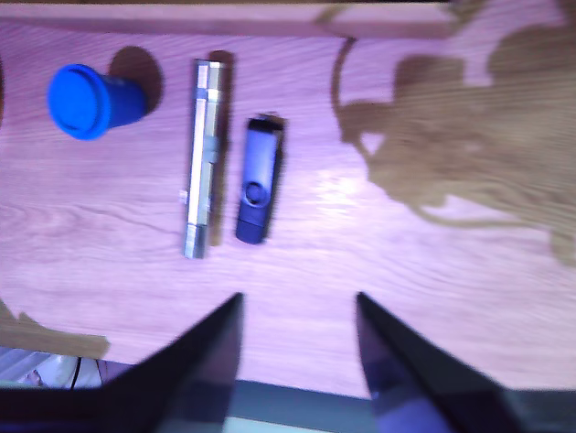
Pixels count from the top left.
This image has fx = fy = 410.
Operator: How much distance lies between the point at (496, 319) and the point at (37, 90), point to point? Use millimeters. Number only.
Robot: 305
Operator: The point at (37, 90) is less than 600 mm from camera, true? (Y/N)
Robot: Y
Operator: How far away from the viewer does the point at (496, 319) sit? Use millimeters. Number only.
Robot: 211
Operator: Range to the point at (180, 357)? Use millimeters. Number only.
Robot: 90
Operator: Need depth of the point at (337, 390) from the camera. Use millimeters. Number only.
Robot: 255
Operator: Looking at this photo, is the point at (53, 65) or the point at (454, 173) farther from where the picture was taken?
Robot: point at (53, 65)
